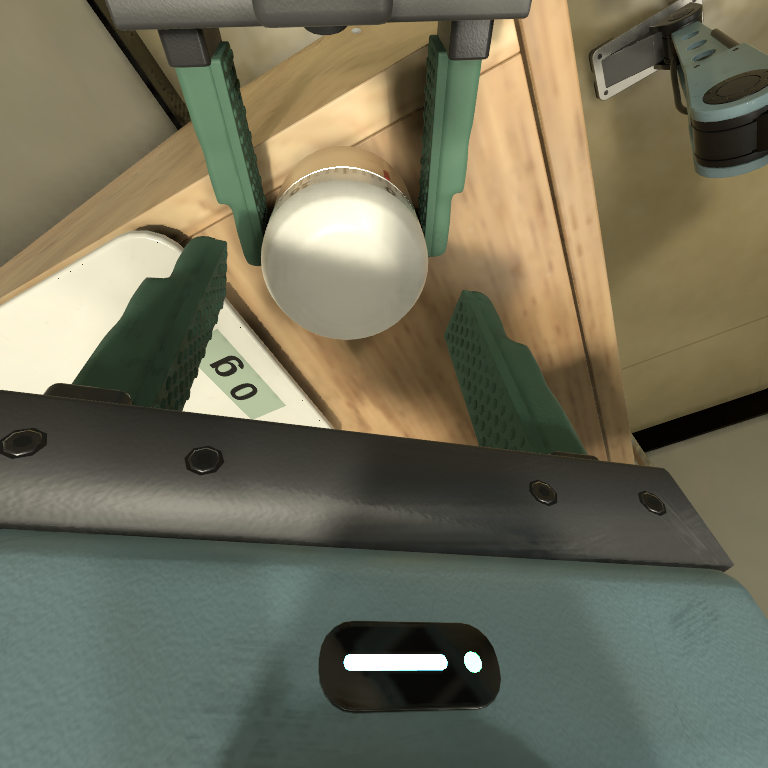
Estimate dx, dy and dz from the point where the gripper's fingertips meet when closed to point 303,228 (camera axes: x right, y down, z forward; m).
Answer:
(-0.014, -0.020, -0.003)

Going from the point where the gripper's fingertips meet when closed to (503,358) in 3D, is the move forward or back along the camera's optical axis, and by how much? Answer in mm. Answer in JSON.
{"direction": "back", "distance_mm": 26}

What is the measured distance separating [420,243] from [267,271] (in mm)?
55

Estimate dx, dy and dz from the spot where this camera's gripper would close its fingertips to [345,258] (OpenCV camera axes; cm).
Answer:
(0.0, -1.2, 0.3)

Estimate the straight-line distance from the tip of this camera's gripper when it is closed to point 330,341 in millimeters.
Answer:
102

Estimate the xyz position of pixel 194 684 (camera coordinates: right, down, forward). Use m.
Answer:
(-0.017, 0.027, 0.039)

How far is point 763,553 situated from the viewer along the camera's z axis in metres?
1.21

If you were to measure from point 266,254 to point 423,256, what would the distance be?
5.6 centimetres

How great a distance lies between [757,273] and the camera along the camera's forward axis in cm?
119.4

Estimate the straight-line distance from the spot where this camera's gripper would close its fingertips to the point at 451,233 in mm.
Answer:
89

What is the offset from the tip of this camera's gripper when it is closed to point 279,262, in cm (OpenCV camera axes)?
(-2.4, -1.1, 0.4)

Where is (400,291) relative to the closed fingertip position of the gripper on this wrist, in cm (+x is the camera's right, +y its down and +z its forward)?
(1.9, -0.3, 1.3)

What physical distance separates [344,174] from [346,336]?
0.06 m

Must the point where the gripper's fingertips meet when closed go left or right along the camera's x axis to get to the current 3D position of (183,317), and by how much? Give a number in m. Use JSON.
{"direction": "left", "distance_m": 0.033}

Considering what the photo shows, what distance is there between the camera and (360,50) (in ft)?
0.88

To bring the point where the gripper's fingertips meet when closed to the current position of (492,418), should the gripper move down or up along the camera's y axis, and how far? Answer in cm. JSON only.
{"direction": "down", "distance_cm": 4.0}

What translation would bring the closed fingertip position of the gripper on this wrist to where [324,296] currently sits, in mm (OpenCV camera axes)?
(-9, -1, 12)

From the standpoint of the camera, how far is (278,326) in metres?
0.24

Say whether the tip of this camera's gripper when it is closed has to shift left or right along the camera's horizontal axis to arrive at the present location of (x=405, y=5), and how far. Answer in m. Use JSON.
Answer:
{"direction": "right", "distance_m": 0.018}

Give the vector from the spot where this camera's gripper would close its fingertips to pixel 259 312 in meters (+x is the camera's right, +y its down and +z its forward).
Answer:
(-0.053, -0.007, 0.085)
